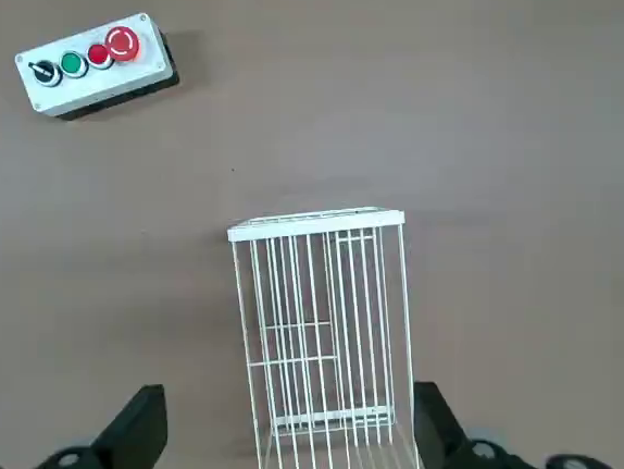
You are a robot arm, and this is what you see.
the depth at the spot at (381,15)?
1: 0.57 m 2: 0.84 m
1: 0.57 m

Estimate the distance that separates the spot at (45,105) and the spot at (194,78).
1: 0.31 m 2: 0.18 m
2: 0.18 m

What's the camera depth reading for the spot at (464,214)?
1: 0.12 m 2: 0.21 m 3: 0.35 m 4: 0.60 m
4: 0.60 m

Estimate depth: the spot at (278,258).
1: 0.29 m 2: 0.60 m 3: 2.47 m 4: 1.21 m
2: 0.60 m

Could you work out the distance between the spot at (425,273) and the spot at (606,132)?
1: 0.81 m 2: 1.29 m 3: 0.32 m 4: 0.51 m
3: 0.32 m

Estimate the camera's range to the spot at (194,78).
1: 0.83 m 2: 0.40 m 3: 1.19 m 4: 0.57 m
4: 0.57 m

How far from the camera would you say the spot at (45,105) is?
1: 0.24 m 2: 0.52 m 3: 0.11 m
2: 0.52 m

